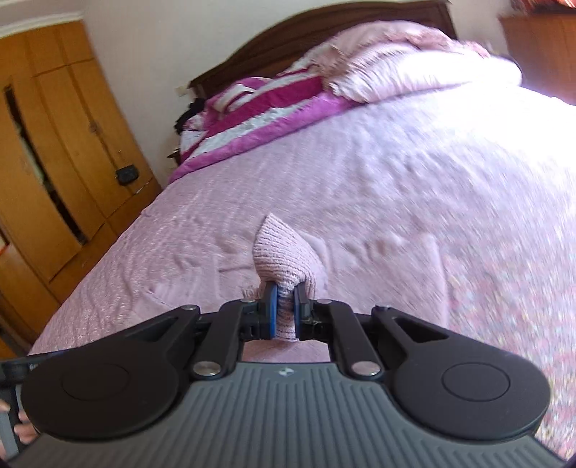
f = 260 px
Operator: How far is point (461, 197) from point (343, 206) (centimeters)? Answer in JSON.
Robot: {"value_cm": 19.5}
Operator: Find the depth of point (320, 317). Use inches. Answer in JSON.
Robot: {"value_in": 3.8}
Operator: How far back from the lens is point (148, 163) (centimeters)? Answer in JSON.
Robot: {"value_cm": 259.5}
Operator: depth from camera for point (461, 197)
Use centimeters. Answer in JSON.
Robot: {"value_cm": 34.0}
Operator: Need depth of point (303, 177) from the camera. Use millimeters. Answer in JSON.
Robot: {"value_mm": 635}
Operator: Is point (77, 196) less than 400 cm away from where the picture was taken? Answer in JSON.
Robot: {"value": true}
